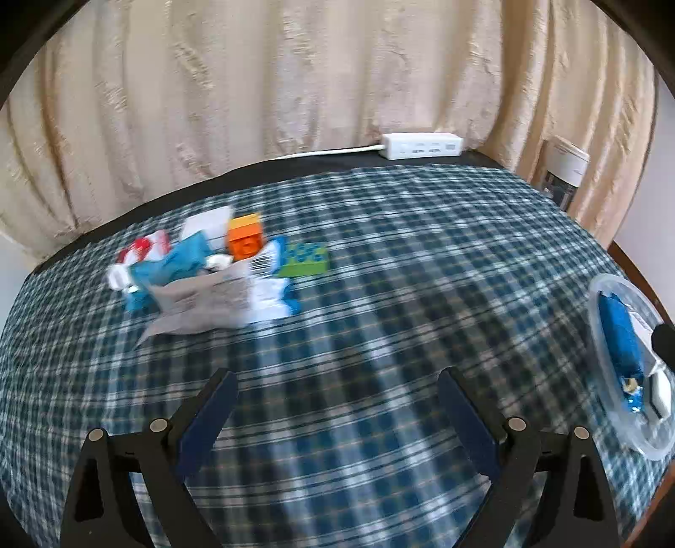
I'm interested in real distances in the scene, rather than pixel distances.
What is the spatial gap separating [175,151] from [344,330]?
1.311ft

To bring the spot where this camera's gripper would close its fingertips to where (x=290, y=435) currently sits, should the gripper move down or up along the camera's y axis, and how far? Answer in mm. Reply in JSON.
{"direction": "down", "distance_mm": 50}

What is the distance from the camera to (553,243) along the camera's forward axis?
25.9 cm

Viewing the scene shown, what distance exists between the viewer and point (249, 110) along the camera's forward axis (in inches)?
12.14

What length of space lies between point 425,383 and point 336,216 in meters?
0.205

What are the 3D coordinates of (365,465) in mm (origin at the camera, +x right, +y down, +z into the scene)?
(15, 98, 127)

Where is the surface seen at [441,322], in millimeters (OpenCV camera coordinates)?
(78, 20, 190)

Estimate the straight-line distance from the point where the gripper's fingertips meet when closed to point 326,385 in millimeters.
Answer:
39

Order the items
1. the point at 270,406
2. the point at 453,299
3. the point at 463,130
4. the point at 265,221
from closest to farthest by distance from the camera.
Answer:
the point at 270,406 → the point at 453,299 → the point at 265,221 → the point at 463,130

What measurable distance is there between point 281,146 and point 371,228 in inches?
9.75

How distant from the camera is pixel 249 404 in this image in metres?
0.152

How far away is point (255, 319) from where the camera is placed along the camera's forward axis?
16.5 centimetres

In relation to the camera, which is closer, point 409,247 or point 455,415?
point 455,415

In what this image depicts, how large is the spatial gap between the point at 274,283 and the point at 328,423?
9.8cm

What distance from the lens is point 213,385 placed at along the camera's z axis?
0.088 metres

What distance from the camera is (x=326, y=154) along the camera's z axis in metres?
0.404

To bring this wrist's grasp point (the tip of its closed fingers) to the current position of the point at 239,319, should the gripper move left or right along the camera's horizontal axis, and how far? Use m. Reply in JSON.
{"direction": "left", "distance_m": 0.066}

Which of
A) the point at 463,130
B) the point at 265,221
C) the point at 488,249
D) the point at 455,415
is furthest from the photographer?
the point at 463,130

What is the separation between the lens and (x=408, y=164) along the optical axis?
39.6 centimetres

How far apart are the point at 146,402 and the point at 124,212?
1.315ft

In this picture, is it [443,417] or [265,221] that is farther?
[265,221]

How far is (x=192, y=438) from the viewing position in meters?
0.063

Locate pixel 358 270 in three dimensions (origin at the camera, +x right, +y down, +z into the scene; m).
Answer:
(0.017, -0.023, 0.229)

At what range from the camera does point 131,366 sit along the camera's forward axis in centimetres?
16.5

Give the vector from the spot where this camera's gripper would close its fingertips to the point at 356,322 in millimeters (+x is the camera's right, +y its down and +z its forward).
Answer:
(13, -15, 62)

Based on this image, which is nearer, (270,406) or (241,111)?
(270,406)

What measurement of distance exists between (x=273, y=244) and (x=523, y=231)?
30.8 cm
